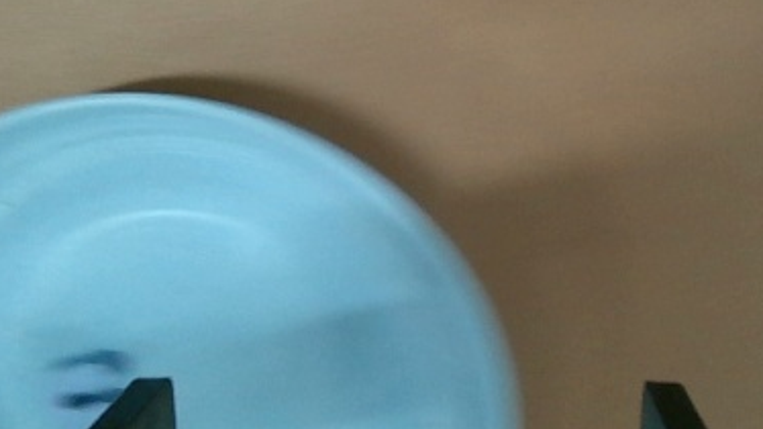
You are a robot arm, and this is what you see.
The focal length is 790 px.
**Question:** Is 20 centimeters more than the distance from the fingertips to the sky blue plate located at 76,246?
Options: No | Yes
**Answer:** Yes

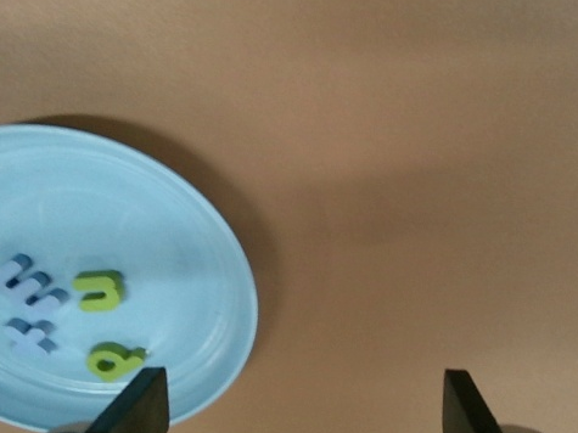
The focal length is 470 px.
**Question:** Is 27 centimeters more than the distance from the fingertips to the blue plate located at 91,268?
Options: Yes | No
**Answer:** Yes

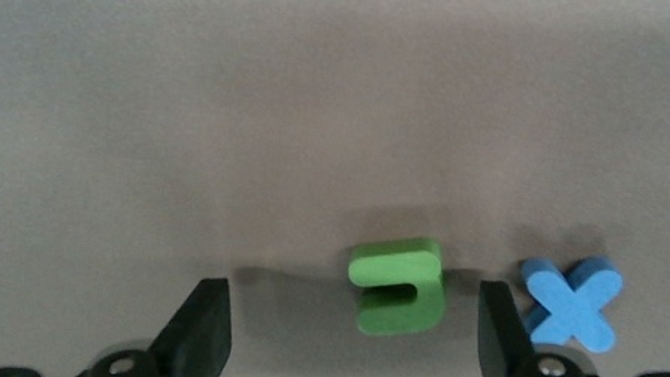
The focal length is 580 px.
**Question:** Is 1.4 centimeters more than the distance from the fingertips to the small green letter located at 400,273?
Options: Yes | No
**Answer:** No

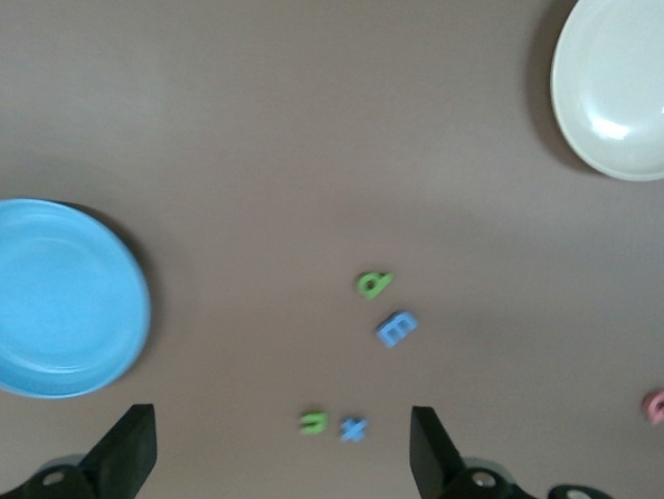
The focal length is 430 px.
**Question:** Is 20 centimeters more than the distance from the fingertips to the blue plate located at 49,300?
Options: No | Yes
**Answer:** No

